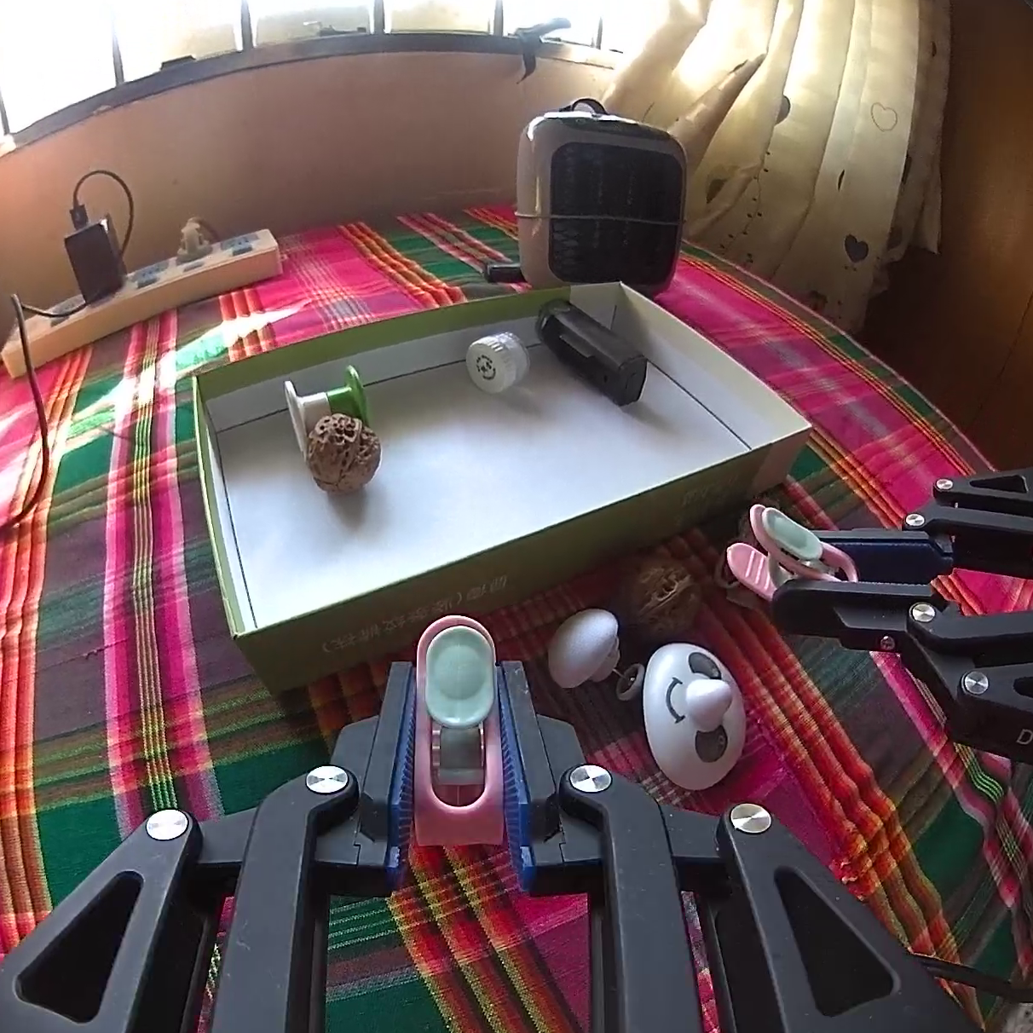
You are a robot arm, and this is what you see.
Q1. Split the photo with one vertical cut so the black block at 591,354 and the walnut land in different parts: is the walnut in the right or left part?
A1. Left.

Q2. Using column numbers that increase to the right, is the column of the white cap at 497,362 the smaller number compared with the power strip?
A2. No.

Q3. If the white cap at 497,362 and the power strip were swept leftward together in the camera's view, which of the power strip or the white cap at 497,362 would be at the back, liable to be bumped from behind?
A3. The white cap.

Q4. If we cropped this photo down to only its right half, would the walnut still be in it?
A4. No.

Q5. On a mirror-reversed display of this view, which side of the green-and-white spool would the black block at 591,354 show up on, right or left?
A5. Left.

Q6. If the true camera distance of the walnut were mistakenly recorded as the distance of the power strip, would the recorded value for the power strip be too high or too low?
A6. Too low.

